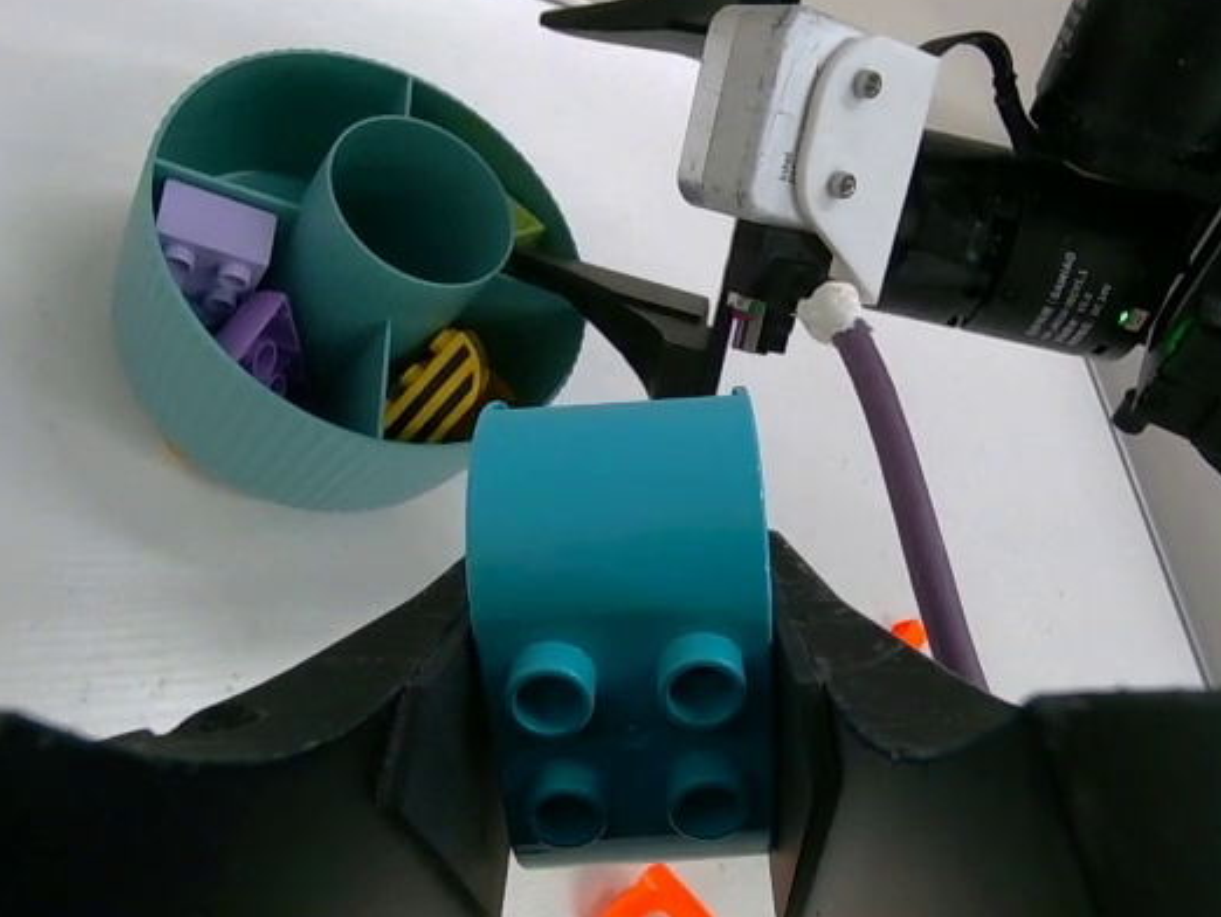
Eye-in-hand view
- Ignore everything else; how wide is the teal curved lego @ column 616, row 515?
a: 0.032 m b: 0.009 m c: 0.005 m d: 0.017 m
- a
- Which sits further from the lens, the teal curved lego @ column 616, row 515 or the purple lego @ column 216, row 239?
a: the teal curved lego b: the purple lego
- b
- Measure the teal curved lego @ column 616, row 515 for me, longest side.
a: 0.035 m b: 0.055 m c: 0.015 m d: 0.023 m
- b
